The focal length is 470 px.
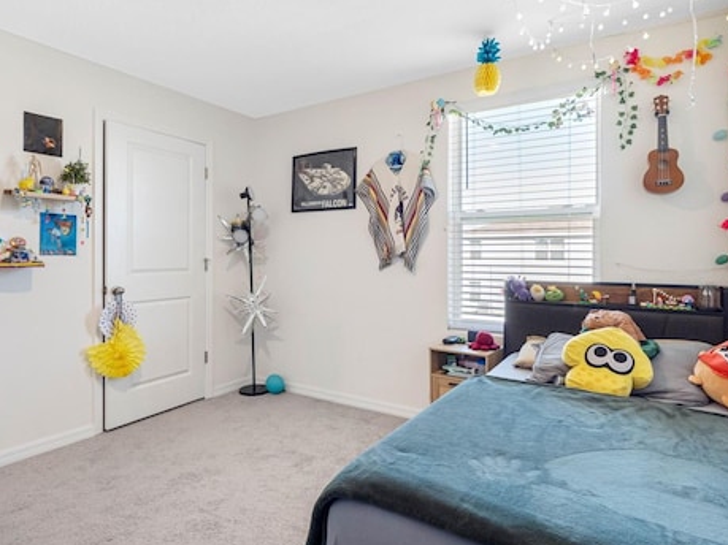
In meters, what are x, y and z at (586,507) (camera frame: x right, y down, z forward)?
(0.52, 0.56, 1.13)

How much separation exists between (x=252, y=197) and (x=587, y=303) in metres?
2.90

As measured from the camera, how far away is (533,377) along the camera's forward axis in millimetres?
2329

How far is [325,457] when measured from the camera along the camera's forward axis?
2.76 m

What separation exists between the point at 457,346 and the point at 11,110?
306cm

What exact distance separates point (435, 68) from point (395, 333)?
192 cm

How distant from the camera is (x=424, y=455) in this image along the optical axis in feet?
4.62

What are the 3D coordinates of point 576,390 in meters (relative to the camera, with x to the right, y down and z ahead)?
(0.92, 0.52, 2.09)

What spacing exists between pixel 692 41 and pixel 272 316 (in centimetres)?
348

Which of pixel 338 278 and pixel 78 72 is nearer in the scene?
pixel 78 72

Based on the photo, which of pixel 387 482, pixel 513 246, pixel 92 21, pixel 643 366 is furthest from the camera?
pixel 513 246

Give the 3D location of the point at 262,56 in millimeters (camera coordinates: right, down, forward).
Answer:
(-665, -1407, 2996)

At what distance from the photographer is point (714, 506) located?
3.87 feet

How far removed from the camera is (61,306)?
9.42 feet

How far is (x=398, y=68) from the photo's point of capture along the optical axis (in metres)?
3.23

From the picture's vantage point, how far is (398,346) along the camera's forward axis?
3.55 metres

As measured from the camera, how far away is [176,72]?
3220mm

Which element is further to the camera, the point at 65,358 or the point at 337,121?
the point at 337,121

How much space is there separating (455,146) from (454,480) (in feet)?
8.43

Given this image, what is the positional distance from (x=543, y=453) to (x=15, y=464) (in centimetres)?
283

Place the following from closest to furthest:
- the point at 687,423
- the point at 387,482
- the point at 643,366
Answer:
the point at 387,482 → the point at 687,423 → the point at 643,366

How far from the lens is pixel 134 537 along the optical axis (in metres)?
1.93

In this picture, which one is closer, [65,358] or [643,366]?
[643,366]
